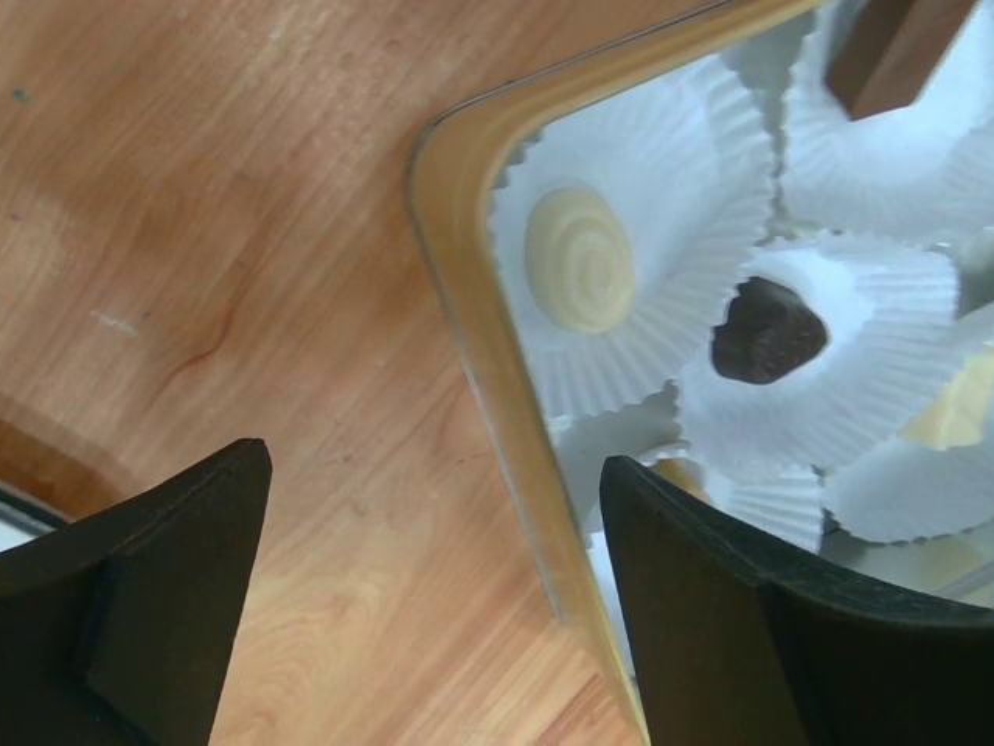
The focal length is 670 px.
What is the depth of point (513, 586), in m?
0.222
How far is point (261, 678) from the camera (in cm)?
21.0
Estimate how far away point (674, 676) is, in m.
0.102
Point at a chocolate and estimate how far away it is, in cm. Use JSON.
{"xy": [769, 341], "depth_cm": 18.5}
